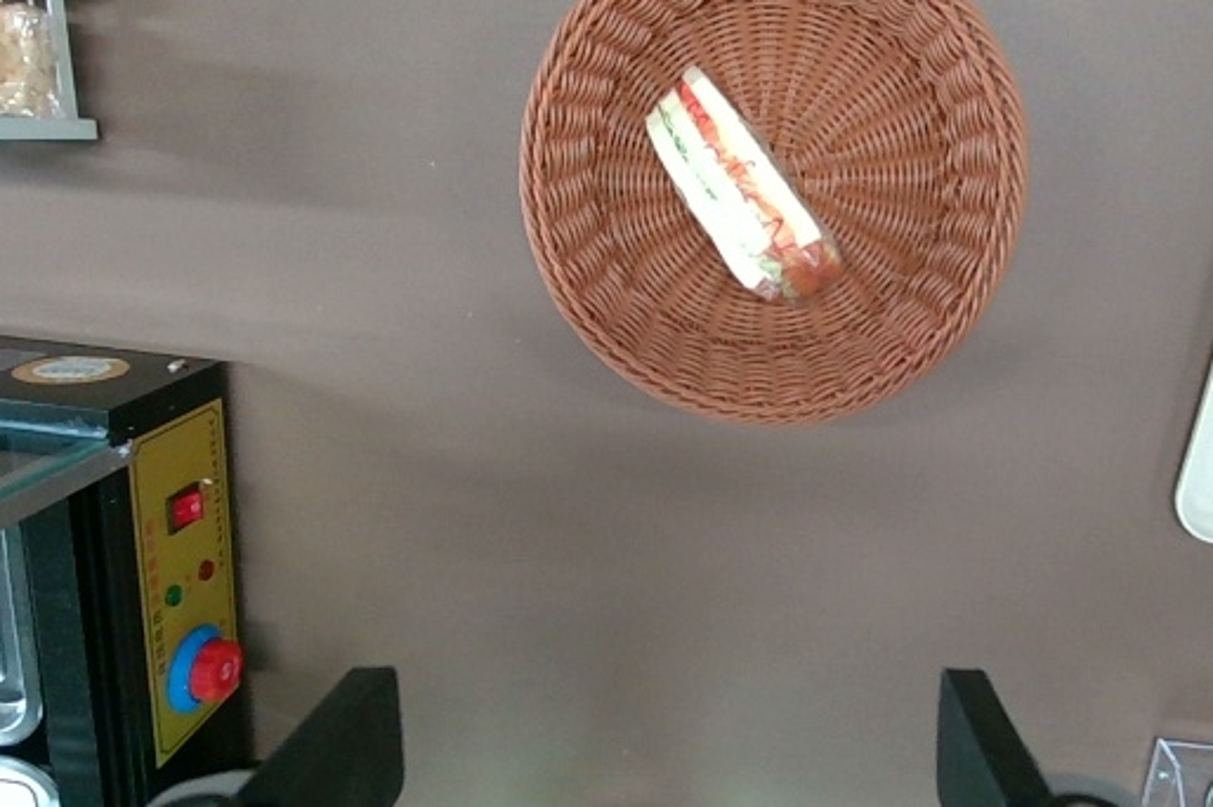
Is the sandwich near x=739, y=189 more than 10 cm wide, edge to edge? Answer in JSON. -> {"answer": false}
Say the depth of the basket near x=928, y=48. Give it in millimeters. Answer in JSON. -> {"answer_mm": 528}
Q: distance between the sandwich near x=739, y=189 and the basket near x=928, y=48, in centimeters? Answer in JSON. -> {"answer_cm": 14.8}
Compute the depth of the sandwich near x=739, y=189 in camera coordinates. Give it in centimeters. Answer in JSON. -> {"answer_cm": 48.8}
